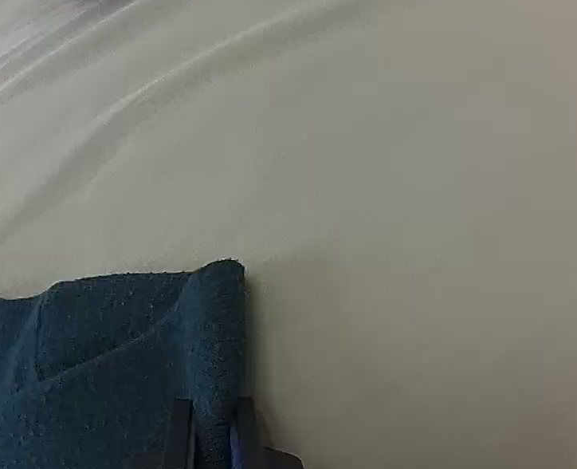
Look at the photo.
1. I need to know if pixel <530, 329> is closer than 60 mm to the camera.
No.
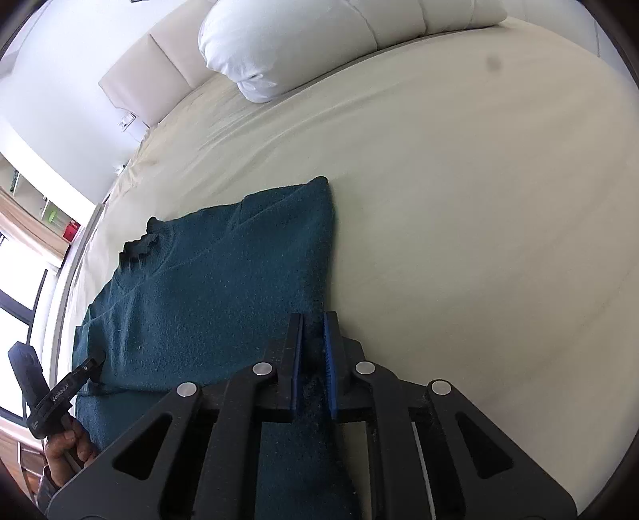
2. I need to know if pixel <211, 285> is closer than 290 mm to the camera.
Yes.
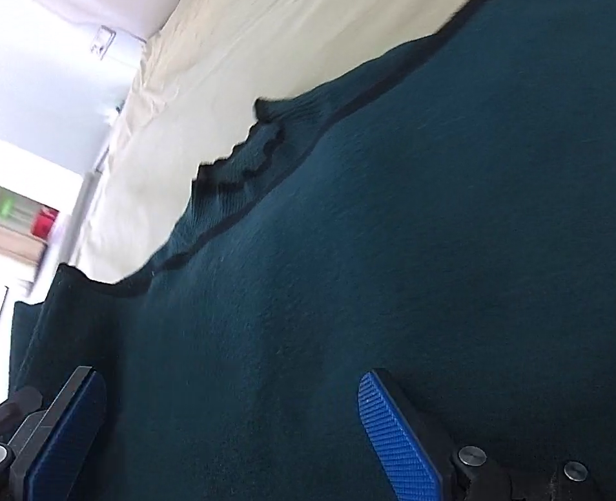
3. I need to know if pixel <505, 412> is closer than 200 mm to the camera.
Yes.
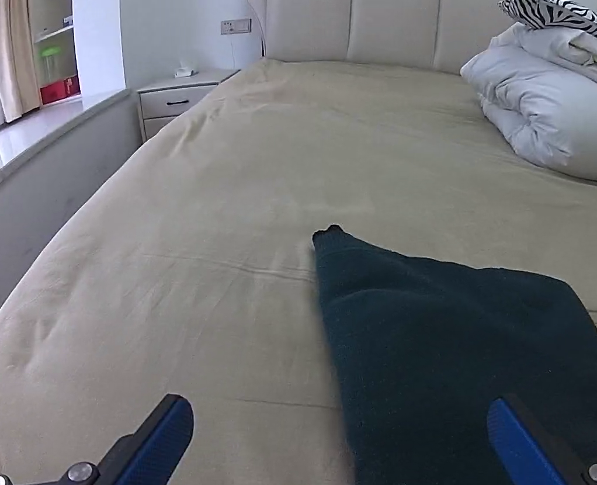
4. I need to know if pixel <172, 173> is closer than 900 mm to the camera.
Yes.
